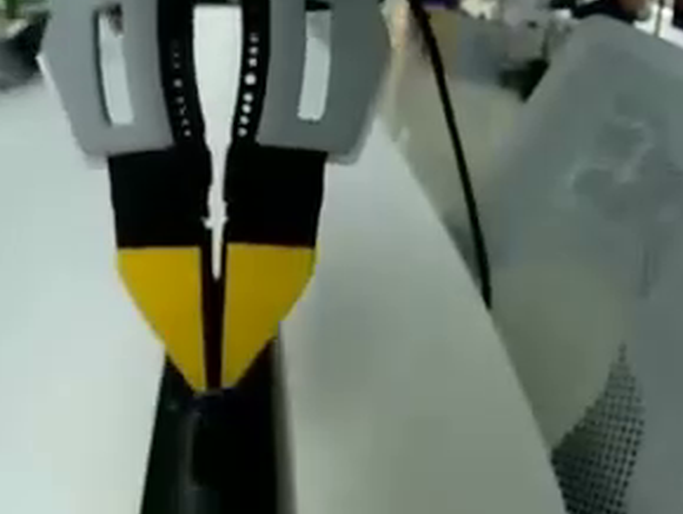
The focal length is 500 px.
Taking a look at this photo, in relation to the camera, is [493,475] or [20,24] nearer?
[493,475]

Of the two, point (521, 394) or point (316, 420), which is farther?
point (521, 394)

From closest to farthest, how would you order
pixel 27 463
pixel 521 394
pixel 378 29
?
pixel 378 29 < pixel 27 463 < pixel 521 394

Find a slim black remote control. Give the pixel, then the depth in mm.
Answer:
(208, 512), 117 mm

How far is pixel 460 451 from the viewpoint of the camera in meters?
0.16

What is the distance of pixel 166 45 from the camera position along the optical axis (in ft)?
0.33

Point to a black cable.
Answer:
(455,137)

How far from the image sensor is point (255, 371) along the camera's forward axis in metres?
0.16

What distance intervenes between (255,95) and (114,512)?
0.12 metres

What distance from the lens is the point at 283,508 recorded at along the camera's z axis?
13.6 cm

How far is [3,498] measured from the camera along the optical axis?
116mm

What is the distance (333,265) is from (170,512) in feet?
0.50

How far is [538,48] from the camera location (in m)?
4.17

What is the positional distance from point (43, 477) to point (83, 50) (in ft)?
0.42

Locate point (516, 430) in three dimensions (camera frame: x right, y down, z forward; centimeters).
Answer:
(7.0, 6.3, 17.5)

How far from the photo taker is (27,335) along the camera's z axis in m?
0.18

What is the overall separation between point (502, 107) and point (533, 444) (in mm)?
3828

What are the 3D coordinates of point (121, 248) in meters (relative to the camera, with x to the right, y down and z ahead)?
(-0.053, -0.003, 0.112)

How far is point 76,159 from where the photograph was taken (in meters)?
0.33
